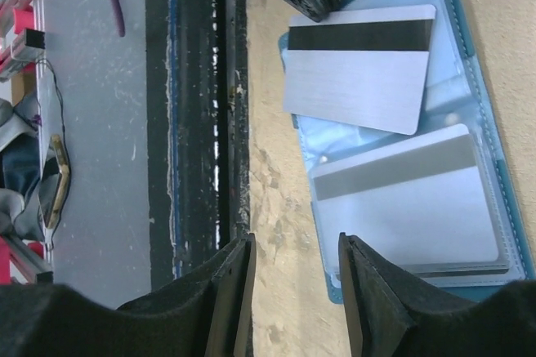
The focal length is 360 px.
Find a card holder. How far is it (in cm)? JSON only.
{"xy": [465, 250], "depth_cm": 14.2}
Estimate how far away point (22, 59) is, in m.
0.68
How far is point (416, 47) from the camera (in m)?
0.15
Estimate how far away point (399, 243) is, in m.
0.16
